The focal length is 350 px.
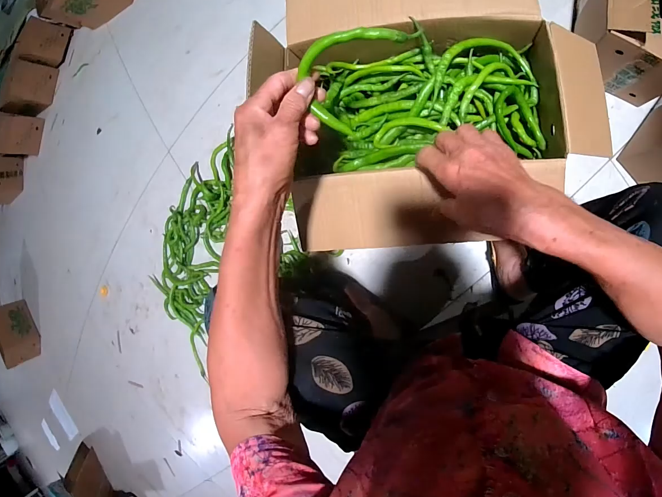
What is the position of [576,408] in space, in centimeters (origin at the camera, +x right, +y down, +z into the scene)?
(23.5, 16.6, 25.6)

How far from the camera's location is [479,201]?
10.62 inches

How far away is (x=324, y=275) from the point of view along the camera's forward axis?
746 mm

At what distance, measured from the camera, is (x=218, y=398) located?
1.024 ft

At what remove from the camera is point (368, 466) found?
0.942 feet

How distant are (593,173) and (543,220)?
1.795 ft

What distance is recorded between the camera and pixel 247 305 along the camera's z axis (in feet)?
1.00

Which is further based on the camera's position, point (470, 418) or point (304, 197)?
point (304, 197)

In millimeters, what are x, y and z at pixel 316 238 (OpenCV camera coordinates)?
(-19, -13, 456)

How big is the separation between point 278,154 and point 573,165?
67.6 centimetres

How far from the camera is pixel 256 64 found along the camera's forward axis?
384 mm

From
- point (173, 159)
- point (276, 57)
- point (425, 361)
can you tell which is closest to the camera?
point (276, 57)

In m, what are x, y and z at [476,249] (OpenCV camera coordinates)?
(0.301, 0.003, 0.677)

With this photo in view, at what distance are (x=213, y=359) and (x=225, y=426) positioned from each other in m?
0.07

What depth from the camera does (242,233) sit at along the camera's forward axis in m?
0.29

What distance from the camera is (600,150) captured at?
32.8 cm

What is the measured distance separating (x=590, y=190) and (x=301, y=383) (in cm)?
67.2

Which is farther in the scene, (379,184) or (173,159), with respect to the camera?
(173,159)

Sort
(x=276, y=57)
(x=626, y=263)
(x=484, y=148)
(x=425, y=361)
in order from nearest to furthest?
(x=626, y=263), (x=484, y=148), (x=276, y=57), (x=425, y=361)

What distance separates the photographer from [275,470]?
0.26 metres

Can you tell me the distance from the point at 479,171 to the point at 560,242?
9.0 cm

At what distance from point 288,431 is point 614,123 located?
842 millimetres

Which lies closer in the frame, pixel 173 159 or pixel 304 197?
pixel 304 197
